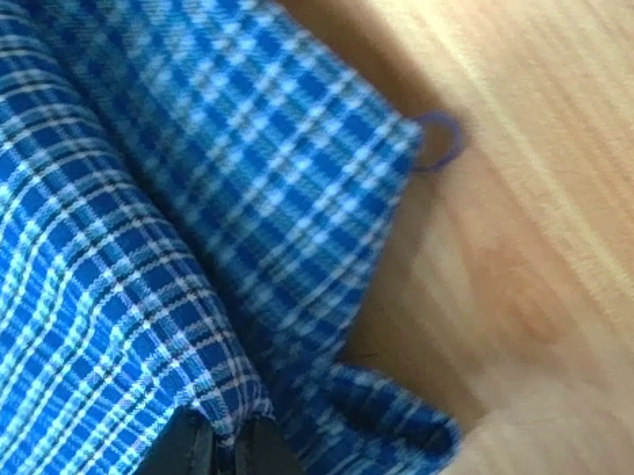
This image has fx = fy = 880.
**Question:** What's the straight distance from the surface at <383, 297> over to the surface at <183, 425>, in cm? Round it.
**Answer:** 5 centimetres

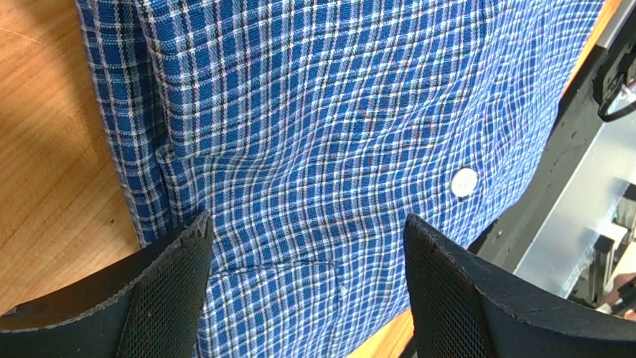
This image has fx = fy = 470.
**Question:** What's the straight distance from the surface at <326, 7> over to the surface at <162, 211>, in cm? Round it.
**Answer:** 7 centimetres

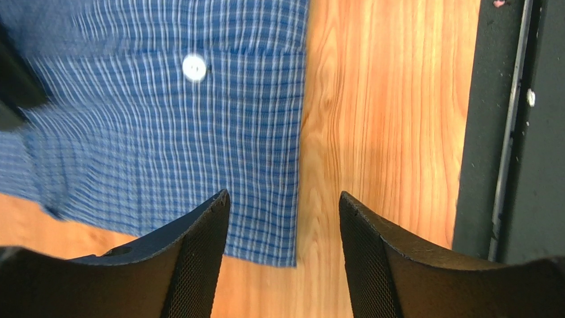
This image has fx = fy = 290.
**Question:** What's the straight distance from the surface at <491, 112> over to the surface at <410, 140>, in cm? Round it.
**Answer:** 4 centimetres

